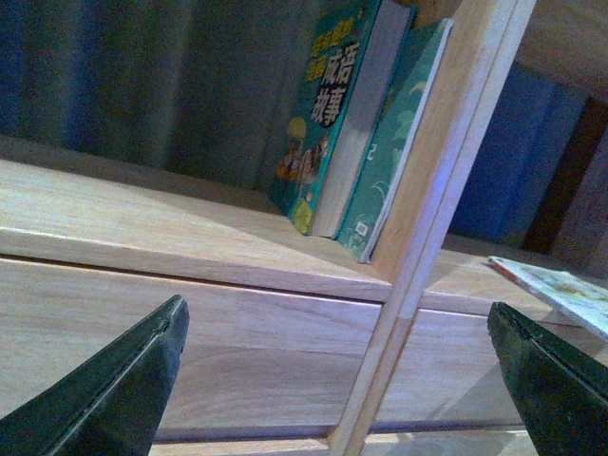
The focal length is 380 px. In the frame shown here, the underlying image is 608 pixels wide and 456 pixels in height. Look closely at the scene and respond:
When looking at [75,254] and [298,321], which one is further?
[298,321]

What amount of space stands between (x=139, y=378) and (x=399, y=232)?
0.935ft

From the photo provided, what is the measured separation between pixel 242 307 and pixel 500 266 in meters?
0.38

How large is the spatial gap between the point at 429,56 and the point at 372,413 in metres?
0.34

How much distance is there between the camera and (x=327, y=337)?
0.33 meters

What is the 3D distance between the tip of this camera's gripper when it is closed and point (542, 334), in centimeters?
4.8

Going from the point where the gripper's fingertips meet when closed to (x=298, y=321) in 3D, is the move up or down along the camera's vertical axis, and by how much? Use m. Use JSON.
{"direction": "down", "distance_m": 0.051}

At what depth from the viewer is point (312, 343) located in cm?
32.2

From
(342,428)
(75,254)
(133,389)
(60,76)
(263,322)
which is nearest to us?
(133,389)

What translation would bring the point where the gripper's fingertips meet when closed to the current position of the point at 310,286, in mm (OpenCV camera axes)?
(-3, 22, 204)

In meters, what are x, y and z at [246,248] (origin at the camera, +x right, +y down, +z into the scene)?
(-0.047, 0.013, 0.316)

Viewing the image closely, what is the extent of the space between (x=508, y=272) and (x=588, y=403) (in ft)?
1.55

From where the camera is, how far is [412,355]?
1.208 feet

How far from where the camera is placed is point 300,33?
567mm

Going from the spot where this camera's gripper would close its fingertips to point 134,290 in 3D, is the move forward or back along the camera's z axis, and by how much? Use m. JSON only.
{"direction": "forward", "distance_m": 0.158}

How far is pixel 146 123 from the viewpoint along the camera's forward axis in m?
0.57

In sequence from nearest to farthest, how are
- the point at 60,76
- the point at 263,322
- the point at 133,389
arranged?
1. the point at 133,389
2. the point at 263,322
3. the point at 60,76

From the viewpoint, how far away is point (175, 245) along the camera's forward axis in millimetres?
279

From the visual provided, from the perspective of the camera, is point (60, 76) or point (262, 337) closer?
point (262, 337)

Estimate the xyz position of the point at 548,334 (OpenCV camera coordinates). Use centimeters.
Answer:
(5.5, 2.3, 8.4)

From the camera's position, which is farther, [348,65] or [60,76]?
[60,76]

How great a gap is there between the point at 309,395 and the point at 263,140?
412 millimetres

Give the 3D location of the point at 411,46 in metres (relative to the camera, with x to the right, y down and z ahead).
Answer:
(0.101, -0.173, 0.350)

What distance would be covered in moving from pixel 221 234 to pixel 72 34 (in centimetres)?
40.1

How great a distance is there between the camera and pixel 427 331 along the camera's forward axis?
1.188ft

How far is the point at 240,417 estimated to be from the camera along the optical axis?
0.33 metres

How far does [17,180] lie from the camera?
319mm
